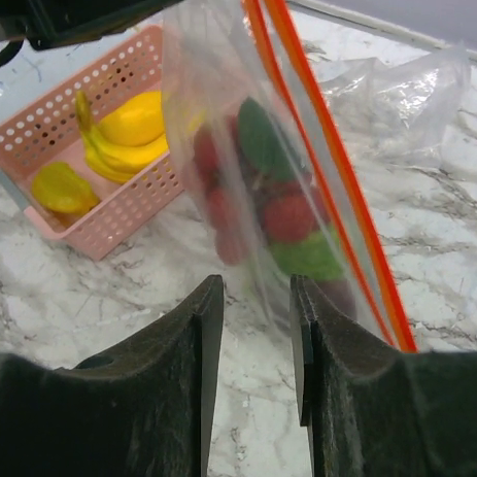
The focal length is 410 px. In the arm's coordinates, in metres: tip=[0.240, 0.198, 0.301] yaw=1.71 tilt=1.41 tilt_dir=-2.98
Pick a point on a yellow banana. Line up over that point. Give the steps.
Yellow banana: at (134, 127)
Where the gripper would land: (296, 396)
Gap right in the picture ~ -0.194 m
Gap up in the picture ~ 0.320 m
Picture right, in the arm's axes = (cos(yaw), sin(yaw)) = (cos(1.71), sin(1.71)) = (-0.139, 0.990)
Picture up, in the arm's axes = (-sin(yaw), cos(yaw)) = (-0.990, -0.139)
Move = gap right * picture right + gap up * picture up = -0.194 * (-0.139, 0.990) + 0.320 * (-0.990, -0.139) = (-0.290, -0.237) m
Target = tip + move = (0.240, 0.198) + (-0.290, -0.237) = (-0.050, -0.039) m
Distance to move = sqrt((-0.290)**2 + (-0.237)**2) = 0.375 m
Already lined up (within 0.02 m)? 0.375 >= 0.02, so no
